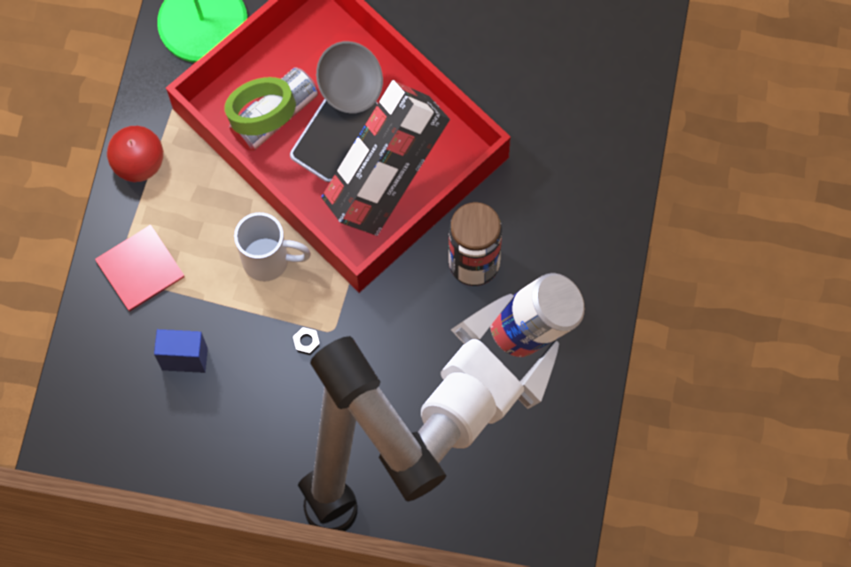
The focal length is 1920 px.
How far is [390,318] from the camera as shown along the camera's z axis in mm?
2712

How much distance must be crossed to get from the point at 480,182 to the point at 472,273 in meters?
0.17

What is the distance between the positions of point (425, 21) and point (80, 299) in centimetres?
65.7

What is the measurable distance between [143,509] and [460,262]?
0.71 metres

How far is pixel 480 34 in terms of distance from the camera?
285.9 centimetres

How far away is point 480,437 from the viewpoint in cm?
265.2

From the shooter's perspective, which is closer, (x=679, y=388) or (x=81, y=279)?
(x=81, y=279)

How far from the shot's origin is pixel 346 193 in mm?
2673

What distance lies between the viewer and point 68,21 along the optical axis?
3.88m

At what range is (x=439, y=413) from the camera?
2.23m

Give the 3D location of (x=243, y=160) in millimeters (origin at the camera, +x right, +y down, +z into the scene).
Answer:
(-258, -174, 2714)

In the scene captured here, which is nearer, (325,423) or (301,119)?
(325,423)

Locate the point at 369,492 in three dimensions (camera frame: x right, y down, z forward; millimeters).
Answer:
(-77, 286, 2628)

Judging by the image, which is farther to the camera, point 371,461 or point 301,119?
point 301,119

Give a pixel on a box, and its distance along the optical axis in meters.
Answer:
(385,159), 2.637 meters

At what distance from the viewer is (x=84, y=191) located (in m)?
3.75

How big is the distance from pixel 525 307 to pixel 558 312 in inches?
1.62

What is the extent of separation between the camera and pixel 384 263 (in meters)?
2.71
